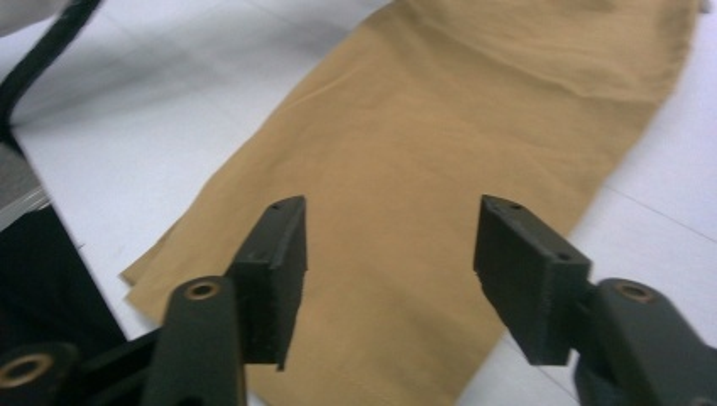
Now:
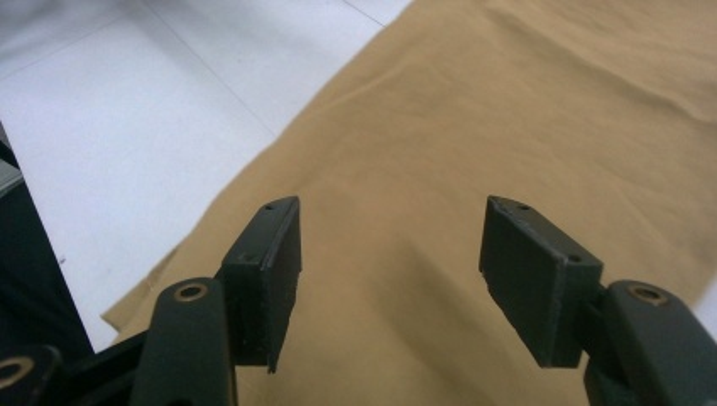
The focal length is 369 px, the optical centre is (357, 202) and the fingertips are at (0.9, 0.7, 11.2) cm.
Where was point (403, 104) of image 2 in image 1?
[355, 100]
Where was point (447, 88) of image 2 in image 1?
[390, 87]
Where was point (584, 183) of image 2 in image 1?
[500, 149]
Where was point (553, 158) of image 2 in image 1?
[476, 133]
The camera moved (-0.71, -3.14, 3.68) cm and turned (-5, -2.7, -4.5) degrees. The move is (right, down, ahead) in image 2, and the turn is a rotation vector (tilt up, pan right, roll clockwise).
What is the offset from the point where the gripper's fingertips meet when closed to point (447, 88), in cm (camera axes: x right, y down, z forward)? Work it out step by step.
In image 1: (390, 87)
Lens distortion: small
Without the rotation = (390, 87) rotated by (5, 2.7, 4.5) degrees = (420, 54)
Parallax in y = 54 - 88 = -34 px
Pixels from centre = 54 - 202 = -148 px
Depth = (focal length * move down - pixels from centre * move ahead) / parallax = (369 * (-3.14) - (-148) * 3.68) / (-34) = (-1158.66 - (-544.64)) / (-34) = -614.02 / (-34) = 18.1 cm
Right of the camera = (x - centre x) * depth / focal length = (447 - 357) * 18.1 / 369 = 4.4 cm
Down from the camera = (y - centre y) * depth / focal length = (88 - 202) * 18.1 / 369 = -5.6 cm
From the fingertips = (right, down, depth) - fingertips = (4.4, -5.6, 18.1) - (0.9, 0.7, 11.2) = (3.5, -6.3, 6.9) cm
Between the fingers? no
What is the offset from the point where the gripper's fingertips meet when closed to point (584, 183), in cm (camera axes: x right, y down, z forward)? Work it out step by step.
In image 1: (500, 149)
Lens distortion: small
Without the rotation = (500, 149) rotated by (5, 2.7, 4.5) degrees = (528, 127)
Parallax in x = 528 - 584 = -56 px
Pixels from centre = 528 - 357 = 171 px
Depth = (focal length * move right - pixels from centre * move ahead) / parallax = (369 * (-0.71) - 171 * 3.68) / (-56) = (-261.99 - 629.28) / (-56) = -891.27 / (-56) = 15.9 cm
Right of the camera = (x - centre x) * depth / focal length = (584 - 357) * 15.9 / 369 = 9.8 cm
Down from the camera = (y - centre y) * depth / focal length = (183 - 202) * 15.9 / 369 = -0.8 cm
From the fingertips = (right, down, depth) - fingertips = (9.8, -0.8, 15.9) - (0.9, 0.7, 11.2) = (8.9, -1.5, 4.7) cm
Between the fingers? no
